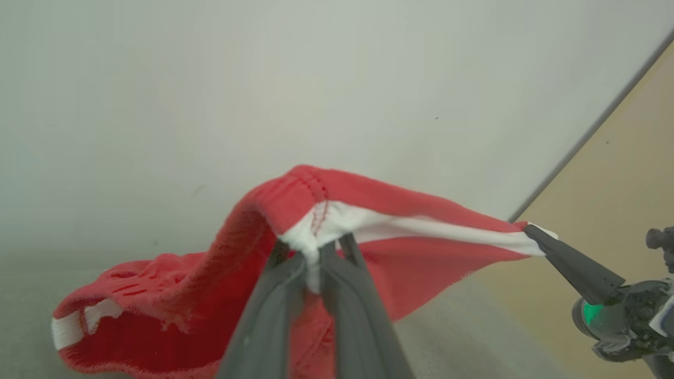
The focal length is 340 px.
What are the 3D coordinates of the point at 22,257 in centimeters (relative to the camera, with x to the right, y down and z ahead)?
(-34.6, 7.4, 32.5)

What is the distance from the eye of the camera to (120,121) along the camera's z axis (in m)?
0.32

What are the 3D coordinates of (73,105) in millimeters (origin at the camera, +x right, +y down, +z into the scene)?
(-244, -79, 288)

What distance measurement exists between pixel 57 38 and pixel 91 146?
4.05 inches

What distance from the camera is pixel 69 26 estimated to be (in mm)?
258

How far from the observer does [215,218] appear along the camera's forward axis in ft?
1.51

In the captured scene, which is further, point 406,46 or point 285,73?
point 406,46

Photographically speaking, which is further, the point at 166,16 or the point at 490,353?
the point at 490,353

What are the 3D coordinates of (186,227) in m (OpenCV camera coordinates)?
(-0.206, 0.052, 0.439)

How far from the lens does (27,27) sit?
24.2 cm

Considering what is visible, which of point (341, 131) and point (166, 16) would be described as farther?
point (341, 131)

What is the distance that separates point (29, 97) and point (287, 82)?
0.26m

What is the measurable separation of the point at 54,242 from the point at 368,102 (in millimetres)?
445

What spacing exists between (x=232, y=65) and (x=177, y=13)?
7.2 cm

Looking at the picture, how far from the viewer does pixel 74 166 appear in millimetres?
315

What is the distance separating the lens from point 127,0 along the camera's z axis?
0.27m

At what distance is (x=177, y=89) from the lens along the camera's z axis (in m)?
0.34

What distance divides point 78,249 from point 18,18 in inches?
9.73

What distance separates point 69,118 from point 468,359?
1.838 feet

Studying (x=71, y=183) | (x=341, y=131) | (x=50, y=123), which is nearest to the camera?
(x=50, y=123)

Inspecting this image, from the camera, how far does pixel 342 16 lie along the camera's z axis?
0.40m

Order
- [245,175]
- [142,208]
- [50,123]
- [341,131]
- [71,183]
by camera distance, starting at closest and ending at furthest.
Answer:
[50,123]
[71,183]
[142,208]
[245,175]
[341,131]

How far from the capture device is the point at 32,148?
284 millimetres
